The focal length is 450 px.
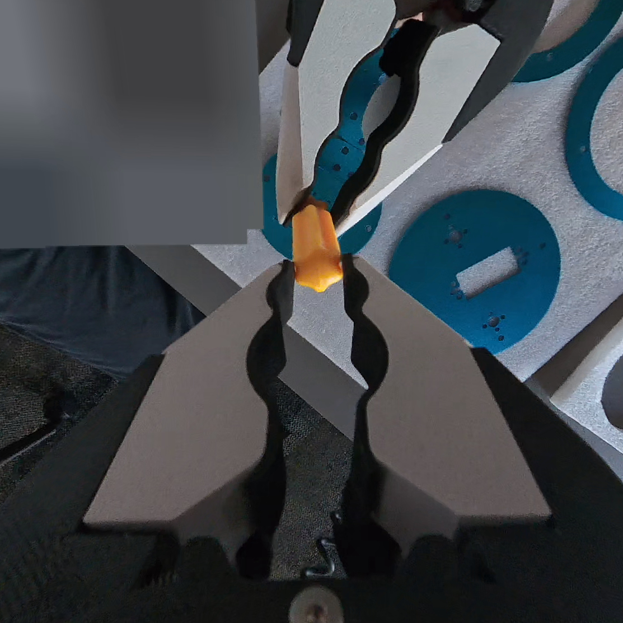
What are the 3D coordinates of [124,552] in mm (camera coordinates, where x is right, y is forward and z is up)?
(-25, 62, -32)

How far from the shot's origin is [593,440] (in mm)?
367

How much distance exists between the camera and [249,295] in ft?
0.377

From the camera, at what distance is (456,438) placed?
0.075 meters

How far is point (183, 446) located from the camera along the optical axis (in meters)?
0.076

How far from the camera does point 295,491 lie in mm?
1232

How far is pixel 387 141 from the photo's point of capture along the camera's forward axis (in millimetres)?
177

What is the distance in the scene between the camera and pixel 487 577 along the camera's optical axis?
0.193ft

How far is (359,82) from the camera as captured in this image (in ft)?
0.853

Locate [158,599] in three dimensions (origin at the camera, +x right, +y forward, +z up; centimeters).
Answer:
(-1.7, 5.3, -3.3)

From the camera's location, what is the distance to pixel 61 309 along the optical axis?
1.472 feet

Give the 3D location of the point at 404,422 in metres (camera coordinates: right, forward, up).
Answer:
(0.016, 0.079, -0.019)
